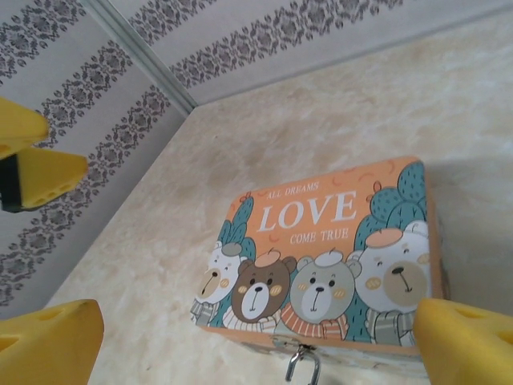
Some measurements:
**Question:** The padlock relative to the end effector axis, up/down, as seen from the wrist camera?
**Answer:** 15.5 centimeters down relative to the gripper axis.

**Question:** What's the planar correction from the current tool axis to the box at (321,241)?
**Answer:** Shift 4.4 centimeters right and 5.1 centimeters down.

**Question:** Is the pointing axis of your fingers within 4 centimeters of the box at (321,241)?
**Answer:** No

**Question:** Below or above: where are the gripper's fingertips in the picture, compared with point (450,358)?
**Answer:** The gripper's fingertips appear above point (450,358) in the picture.

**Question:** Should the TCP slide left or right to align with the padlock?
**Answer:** The answer is right.

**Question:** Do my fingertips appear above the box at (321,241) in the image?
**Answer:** No.

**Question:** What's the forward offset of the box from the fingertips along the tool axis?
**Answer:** Close to 11.5 centimeters.

